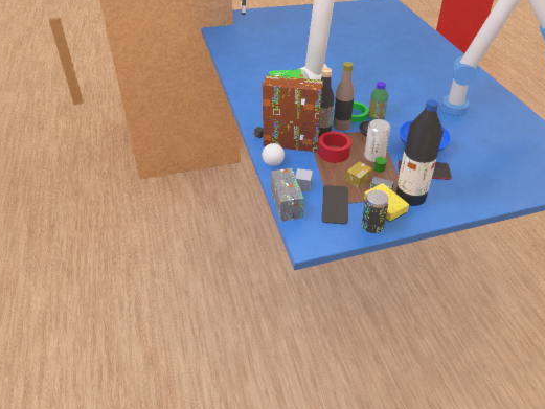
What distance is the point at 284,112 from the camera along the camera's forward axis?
1.480m

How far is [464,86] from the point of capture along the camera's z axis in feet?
5.423

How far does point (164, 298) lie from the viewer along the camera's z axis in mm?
2159

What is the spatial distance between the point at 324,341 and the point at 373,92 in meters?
0.986

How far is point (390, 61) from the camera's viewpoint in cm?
201.5

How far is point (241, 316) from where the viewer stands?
6.853 feet

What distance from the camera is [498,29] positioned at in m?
1.499

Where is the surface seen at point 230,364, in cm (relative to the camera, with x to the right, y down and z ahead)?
(-15.1, 59.2, 193.9)

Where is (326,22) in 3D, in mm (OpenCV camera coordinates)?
(165, -557, 1491)

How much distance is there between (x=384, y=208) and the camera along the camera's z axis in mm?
1247

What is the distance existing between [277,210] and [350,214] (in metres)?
0.199

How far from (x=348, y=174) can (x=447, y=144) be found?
34.9cm

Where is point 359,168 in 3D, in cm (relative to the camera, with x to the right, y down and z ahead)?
(25.3, -10.3, 143.9)

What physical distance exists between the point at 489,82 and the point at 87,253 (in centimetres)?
187.0

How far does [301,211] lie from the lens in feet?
4.377

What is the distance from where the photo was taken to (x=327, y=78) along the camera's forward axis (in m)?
1.484
